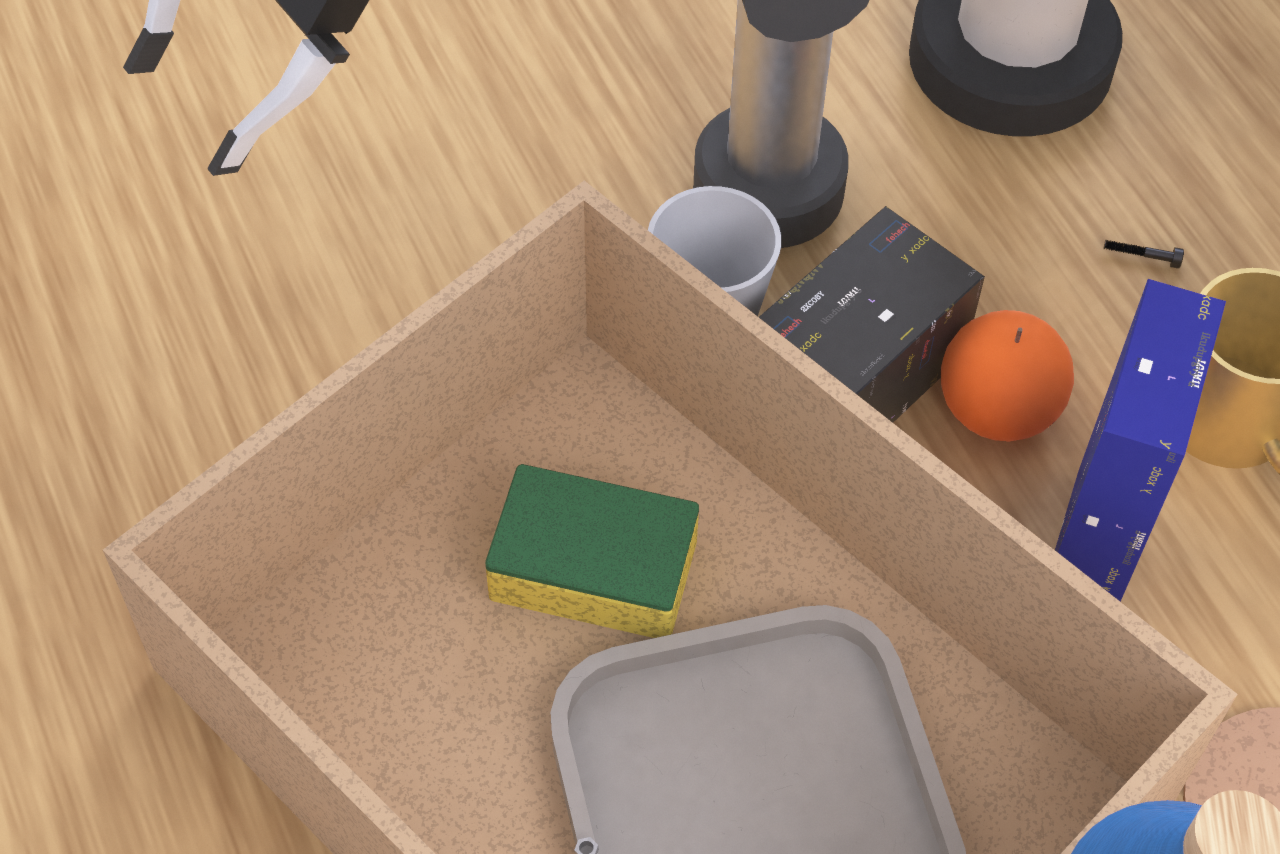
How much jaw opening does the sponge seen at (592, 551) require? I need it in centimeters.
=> 9.7 cm.
